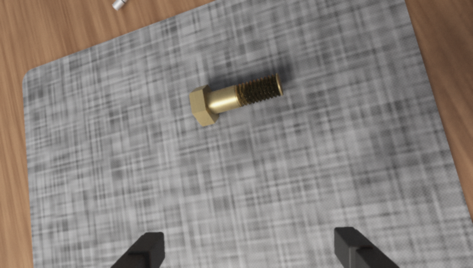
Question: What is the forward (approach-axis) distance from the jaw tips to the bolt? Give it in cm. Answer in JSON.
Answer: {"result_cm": 4.9}

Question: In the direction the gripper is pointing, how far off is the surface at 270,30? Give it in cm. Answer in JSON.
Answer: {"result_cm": 7.1}

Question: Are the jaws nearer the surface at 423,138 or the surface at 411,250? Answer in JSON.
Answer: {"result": "surface at 411,250"}

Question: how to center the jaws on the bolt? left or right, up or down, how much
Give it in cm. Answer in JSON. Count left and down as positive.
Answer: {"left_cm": 1.1, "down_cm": -7.7}

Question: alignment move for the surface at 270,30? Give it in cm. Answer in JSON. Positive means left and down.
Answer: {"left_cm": -1.7, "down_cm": -12.6}

